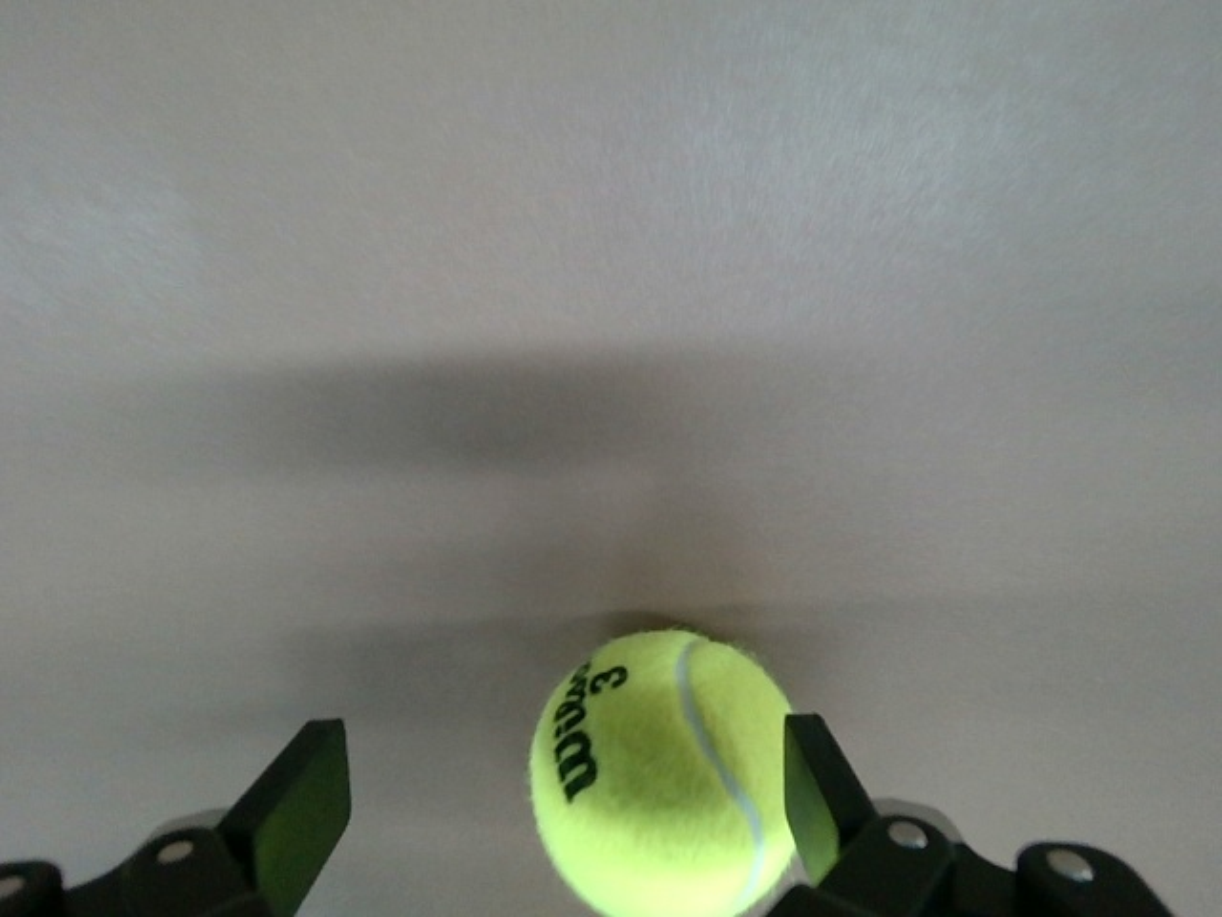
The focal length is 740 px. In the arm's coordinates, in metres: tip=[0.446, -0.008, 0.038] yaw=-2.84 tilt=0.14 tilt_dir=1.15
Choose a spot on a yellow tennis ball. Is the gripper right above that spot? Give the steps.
Yellow tennis ball: pixel (663, 770)
Where the gripper would land: (569, 718)
Offset right in the picture ~ 0.022 m
Offset up in the picture ~ -0.004 m
Picture right, in the arm's axes = (cos(yaw), sin(yaw)) = (cos(-2.84), sin(-2.84)) = (-0.955, -0.297)
Picture up, in the arm's axes = (-sin(yaw), cos(yaw)) = (0.297, -0.955)
Move = offset right * picture right + offset up * picture up = 0.022 * (-0.955, -0.297) + (-0.004) * (0.297, -0.955) = (-0.022, -0.003) m
Goal = tip + move = (0.446, -0.008) + (-0.022, -0.003) = (0.424, -0.011) m
Length of the move = sqrt((-0.022)**2 + (-0.003)**2) = 0.022 m
Lined up (within 0.02 m)? 0.022 >= 0.02, so no
